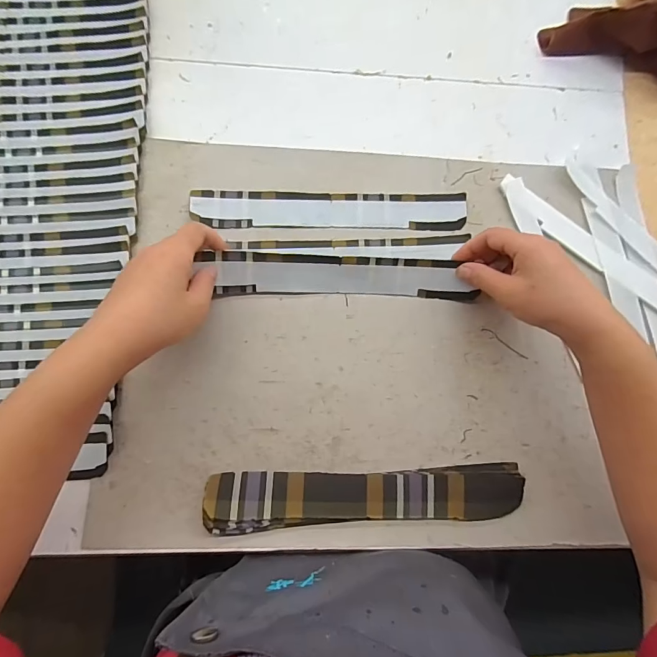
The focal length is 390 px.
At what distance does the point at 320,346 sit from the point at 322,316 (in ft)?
0.090

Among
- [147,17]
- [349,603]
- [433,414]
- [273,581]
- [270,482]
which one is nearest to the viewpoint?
[349,603]

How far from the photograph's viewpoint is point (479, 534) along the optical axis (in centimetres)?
32.7

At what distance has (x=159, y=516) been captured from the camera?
0.306 m

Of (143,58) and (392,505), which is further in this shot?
(143,58)

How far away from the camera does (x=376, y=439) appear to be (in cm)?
34.0

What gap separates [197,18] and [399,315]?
0.356m

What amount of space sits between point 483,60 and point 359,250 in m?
0.252

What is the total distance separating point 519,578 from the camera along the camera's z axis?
1.780ft

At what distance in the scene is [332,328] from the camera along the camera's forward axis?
0.358 m

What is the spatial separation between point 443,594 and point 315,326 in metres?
0.222

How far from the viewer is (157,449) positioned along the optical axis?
1.048 feet

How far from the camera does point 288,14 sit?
1.362ft

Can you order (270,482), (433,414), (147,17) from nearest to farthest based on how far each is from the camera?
1. (270,482)
2. (433,414)
3. (147,17)

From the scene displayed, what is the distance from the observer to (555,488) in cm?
34.1

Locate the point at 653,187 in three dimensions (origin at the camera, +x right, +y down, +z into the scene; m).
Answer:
(0.335, -0.144, 0.417)

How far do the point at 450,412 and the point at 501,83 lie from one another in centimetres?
34.5

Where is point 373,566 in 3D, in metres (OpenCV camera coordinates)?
(0.031, 0.167, 0.264)

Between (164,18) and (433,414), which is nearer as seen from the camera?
(433,414)

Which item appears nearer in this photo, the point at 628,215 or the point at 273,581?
the point at 273,581

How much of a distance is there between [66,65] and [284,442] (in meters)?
0.408

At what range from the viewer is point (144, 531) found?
11.86 inches

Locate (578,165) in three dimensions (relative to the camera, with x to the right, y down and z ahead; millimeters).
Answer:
(253, -164, 410)
